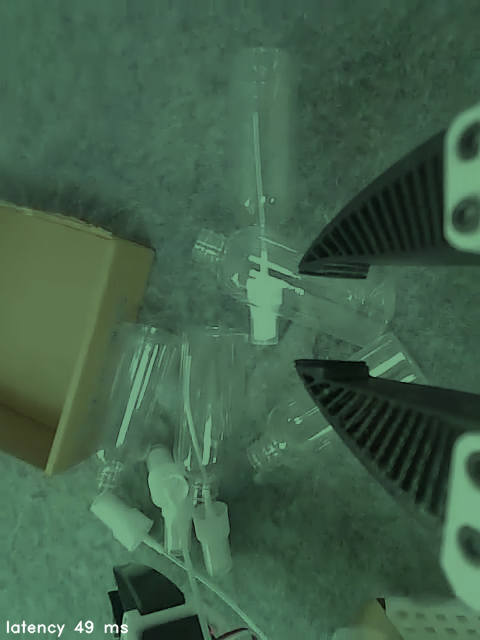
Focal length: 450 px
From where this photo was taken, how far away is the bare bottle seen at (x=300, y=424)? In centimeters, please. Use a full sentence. From the lens, the bare bottle seen at (x=300, y=424) is about 29.4cm away.
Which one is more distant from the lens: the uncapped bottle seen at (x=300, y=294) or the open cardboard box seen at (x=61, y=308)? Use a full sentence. Comparing how far the uncapped bottle seen at (x=300, y=294) and the open cardboard box seen at (x=61, y=308) are from the camera, the farther is the open cardboard box.
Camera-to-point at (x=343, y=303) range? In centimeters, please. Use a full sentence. The estimated depth of the point at (x=343, y=303) from the camera is 28.0cm.
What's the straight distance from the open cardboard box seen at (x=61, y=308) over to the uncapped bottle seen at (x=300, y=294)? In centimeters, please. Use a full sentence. The straight-line distance between the open cardboard box seen at (x=61, y=308) and the uncapped bottle seen at (x=300, y=294) is 17.6cm.
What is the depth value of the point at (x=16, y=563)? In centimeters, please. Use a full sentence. From where the picture was taken, the point at (x=16, y=563) is about 37.2cm away.
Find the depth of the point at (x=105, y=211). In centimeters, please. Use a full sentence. From where the picture was taken, the point at (x=105, y=211) is about 32.0cm away.
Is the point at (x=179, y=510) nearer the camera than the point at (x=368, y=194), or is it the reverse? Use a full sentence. Comparing how far the point at (x=179, y=510) and the point at (x=368, y=194) are from the camera, the nearer is the point at (x=368, y=194).
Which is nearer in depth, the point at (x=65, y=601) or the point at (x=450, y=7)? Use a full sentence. From the camera's viewpoint, the closer of the point at (x=65, y=601) and the point at (x=450, y=7) is the point at (x=450, y=7).
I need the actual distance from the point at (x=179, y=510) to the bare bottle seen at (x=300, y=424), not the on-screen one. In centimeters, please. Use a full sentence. The distance separating the point at (x=179, y=510) and the bare bottle seen at (x=300, y=424) is roughly 9.8cm.
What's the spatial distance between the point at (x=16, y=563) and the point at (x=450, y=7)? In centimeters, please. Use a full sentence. As the crow flies, the point at (x=16, y=563) to the point at (x=450, y=7) is 49.4cm.
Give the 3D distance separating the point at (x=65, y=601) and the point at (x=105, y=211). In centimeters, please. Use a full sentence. The segment joining the point at (x=65, y=601) and the point at (x=105, y=211) has a length of 30.7cm.
